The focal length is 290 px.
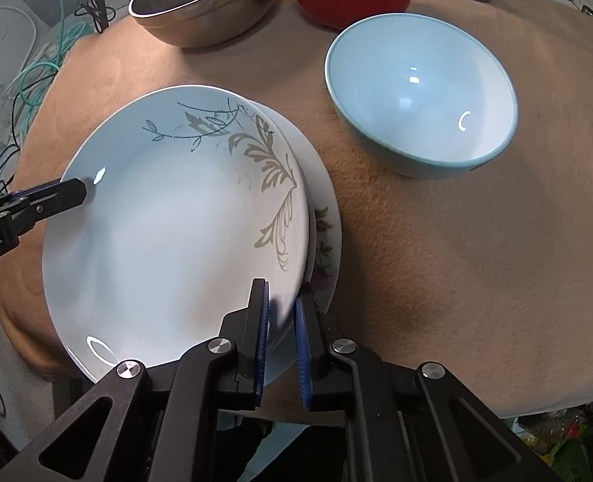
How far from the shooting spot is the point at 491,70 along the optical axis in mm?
121

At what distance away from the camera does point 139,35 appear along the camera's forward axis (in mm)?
258

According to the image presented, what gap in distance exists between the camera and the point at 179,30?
17.4 centimetres

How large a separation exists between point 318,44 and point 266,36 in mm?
51

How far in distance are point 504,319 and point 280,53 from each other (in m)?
0.258

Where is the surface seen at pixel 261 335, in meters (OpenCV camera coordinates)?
(-0.011, 0.030, 0.089)

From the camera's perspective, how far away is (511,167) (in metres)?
0.161

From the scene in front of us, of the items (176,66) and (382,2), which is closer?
(382,2)

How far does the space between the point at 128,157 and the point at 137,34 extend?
235mm

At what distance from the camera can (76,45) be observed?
0.922ft

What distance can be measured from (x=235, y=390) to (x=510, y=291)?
0.562ft

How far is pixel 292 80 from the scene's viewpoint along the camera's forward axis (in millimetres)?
198

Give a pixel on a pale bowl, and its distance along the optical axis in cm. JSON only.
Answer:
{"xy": [420, 117], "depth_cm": 15.9}

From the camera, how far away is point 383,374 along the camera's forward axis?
0.228 ft

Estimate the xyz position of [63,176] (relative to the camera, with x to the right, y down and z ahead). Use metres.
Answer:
(-0.161, -0.041, 0.152)

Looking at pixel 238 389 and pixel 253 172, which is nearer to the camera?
pixel 238 389

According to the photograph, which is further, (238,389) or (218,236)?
(218,236)

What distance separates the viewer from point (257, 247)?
149 millimetres
